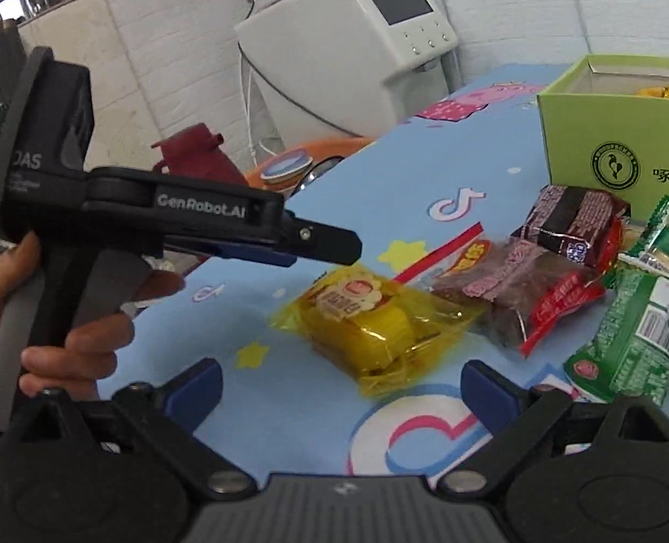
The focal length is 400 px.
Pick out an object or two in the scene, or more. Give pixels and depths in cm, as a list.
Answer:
- yellow packet (375,323): 19.3 cm
- green box (654,145): 18.5 cm
- dark brown packet (574,219): 21.5 cm
- reddish-brown packet (515,295): 18.0 cm

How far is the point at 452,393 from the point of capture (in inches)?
7.40

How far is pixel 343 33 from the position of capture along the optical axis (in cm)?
67.8

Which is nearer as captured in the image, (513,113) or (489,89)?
(513,113)

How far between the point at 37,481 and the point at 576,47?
0.880 m

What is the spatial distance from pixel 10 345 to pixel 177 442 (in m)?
0.155

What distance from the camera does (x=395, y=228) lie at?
1.095 feet

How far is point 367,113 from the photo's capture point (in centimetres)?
78.4

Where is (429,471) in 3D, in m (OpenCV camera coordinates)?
(0.041, 0.089, 0.159)

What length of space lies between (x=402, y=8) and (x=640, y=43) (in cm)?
46.6

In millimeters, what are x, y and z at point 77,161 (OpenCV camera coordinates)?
(-127, -53, 163)

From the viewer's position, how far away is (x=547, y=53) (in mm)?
640

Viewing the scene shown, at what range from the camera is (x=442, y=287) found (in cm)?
21.1

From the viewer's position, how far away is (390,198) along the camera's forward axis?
0.383m

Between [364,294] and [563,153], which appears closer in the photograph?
[364,294]

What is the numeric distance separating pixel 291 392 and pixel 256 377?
0.108 feet

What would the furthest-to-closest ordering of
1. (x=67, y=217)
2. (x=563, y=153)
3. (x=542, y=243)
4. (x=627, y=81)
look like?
(x=627, y=81) > (x=563, y=153) > (x=542, y=243) > (x=67, y=217)

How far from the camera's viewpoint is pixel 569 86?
26.1cm
